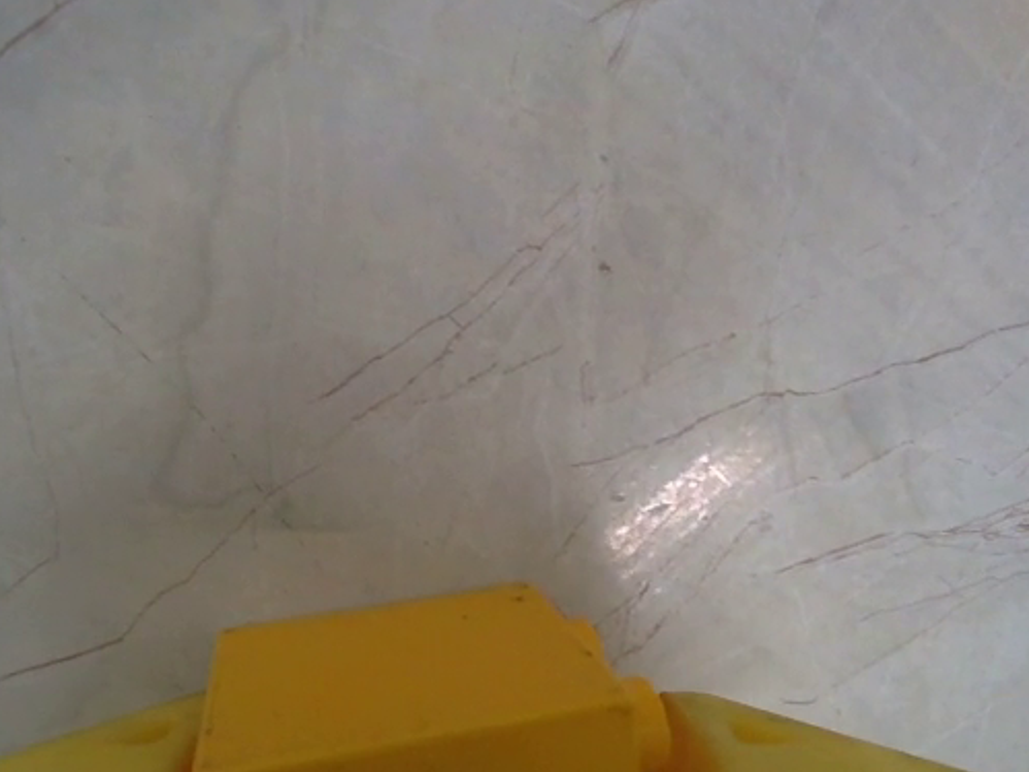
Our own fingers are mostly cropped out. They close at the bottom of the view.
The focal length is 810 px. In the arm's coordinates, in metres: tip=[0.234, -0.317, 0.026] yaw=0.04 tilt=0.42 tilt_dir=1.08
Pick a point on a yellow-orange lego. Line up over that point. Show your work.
Yellow-orange lego: at (415, 760)
Spot straight below the gripper: (450, 738)
Gap right in the image ≈ -0.008 m
Gap up in the image ≈ 0.009 m (measured parallel to the ground, though from here the point appears below the landing spot)
Image right, in the arm's axes = (cos(yaw), sin(yaw)) = (cos(0.04), sin(0.04)) = (0.999, 0.040)
Image up, in the arm's axes = (-sin(yaw), cos(yaw)) = (-0.040, 0.999)
Move = gap right × image right + gap up × image up = -0.008 × (0.999, 0.040) + 0.009 × (-0.040, 0.999) = (-0.008, 0.009) m
New position = tip + move = (0.234, -0.317) + (-0.008, 0.009) = (0.226, -0.308) m
Length of the move = √((-0.008)² + 0.009²) = 0.012 m
Lined up already (within 0.02 m)? 0.012 < 0.02, so yes
